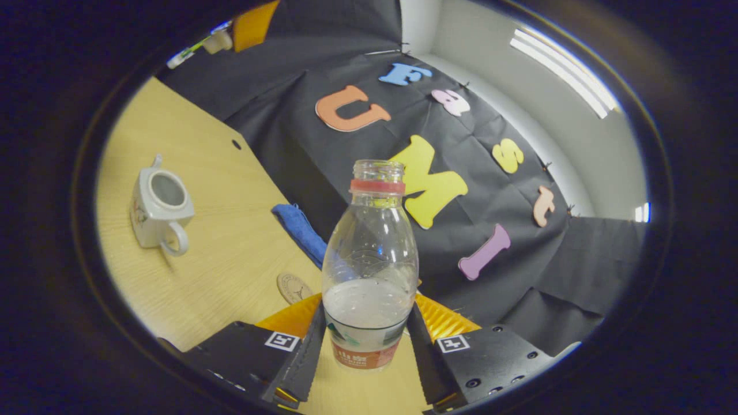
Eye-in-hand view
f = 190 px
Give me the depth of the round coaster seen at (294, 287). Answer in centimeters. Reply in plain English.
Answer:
The distance between the lens and the round coaster seen at (294, 287) is 29.8 centimeters.
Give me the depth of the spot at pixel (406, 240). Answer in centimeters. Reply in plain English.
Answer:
The distance between the lens and the spot at pixel (406, 240) is 10.3 centimeters.
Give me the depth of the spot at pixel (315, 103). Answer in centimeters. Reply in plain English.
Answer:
The distance between the lens and the spot at pixel (315, 103) is 73.5 centimeters.
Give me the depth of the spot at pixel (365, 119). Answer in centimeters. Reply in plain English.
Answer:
The distance between the lens and the spot at pixel (365, 119) is 77.4 centimeters.
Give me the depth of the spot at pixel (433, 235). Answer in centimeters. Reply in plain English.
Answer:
The distance between the lens and the spot at pixel (433, 235) is 70.0 centimeters.
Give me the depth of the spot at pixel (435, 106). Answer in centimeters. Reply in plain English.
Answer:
The distance between the lens and the spot at pixel (435, 106) is 83.7 centimeters.
